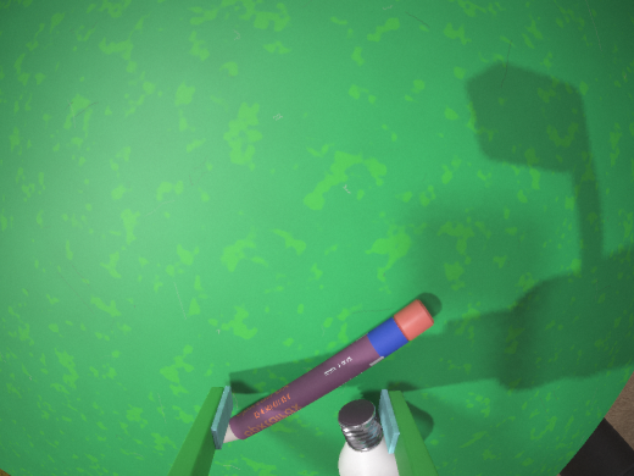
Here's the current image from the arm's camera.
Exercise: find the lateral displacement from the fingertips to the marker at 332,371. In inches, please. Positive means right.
0.4
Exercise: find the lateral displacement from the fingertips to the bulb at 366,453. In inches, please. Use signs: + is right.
1.0
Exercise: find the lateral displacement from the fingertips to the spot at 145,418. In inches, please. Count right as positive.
-3.4
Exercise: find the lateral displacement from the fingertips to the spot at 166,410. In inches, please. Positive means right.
-2.8
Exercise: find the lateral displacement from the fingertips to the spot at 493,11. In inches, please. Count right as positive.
3.0
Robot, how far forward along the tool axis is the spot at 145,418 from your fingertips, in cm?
0.6
